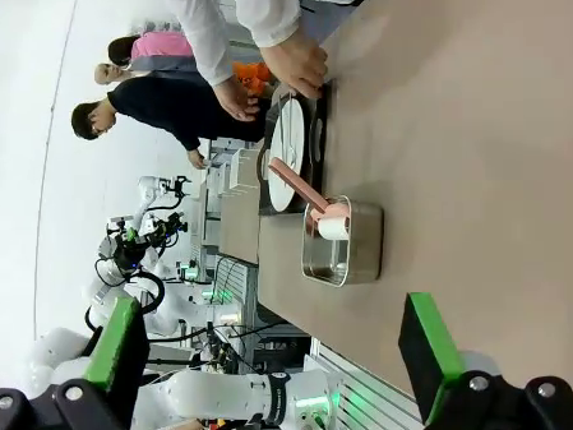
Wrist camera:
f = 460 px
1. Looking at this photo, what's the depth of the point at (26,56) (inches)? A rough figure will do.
177
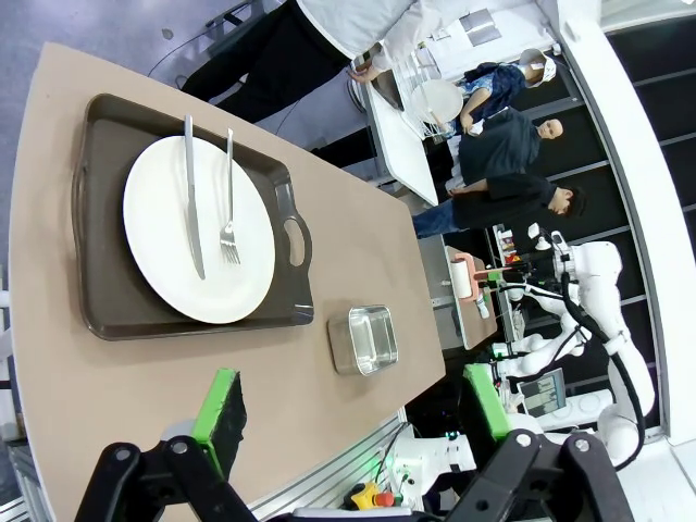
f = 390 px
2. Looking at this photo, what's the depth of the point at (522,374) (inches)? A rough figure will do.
79
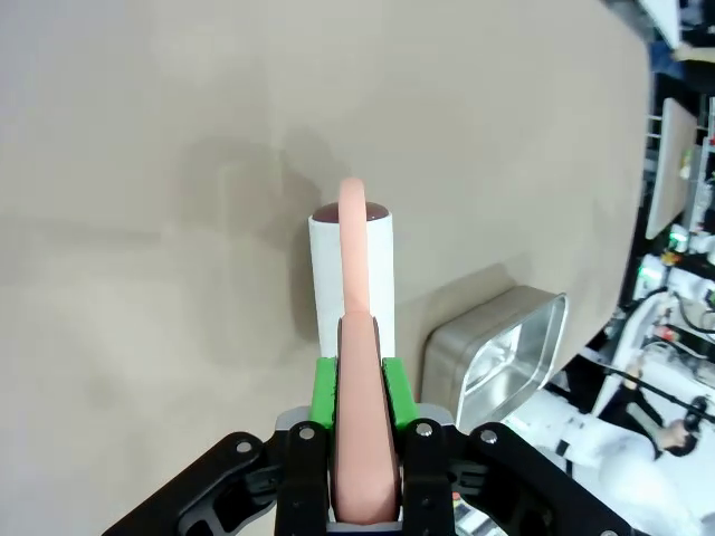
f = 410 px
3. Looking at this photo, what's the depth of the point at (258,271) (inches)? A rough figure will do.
9
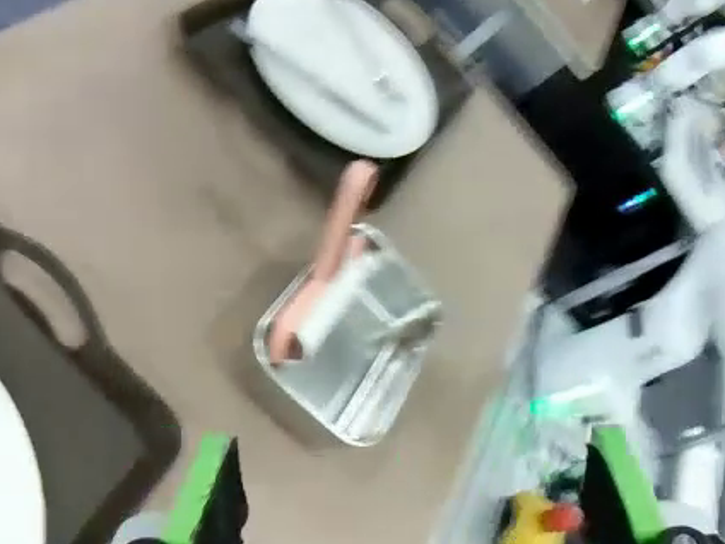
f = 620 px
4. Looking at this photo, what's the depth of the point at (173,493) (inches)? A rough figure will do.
16
